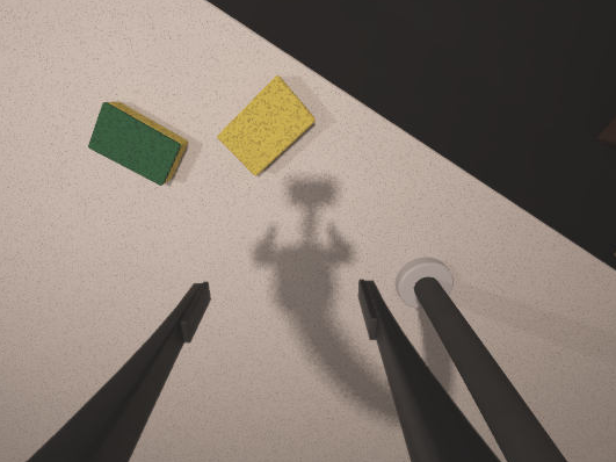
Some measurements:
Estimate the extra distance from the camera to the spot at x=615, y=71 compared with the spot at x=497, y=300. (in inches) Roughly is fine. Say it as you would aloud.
Twenty-three inches

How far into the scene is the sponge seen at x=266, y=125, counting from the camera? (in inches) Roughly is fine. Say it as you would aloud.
Fifteen inches

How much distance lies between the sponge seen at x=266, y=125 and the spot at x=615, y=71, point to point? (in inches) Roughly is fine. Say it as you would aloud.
Fifty-nine inches

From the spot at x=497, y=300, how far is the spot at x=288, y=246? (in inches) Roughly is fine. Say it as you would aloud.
Fifteen inches

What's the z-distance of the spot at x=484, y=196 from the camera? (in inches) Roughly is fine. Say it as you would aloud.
Eighteen inches

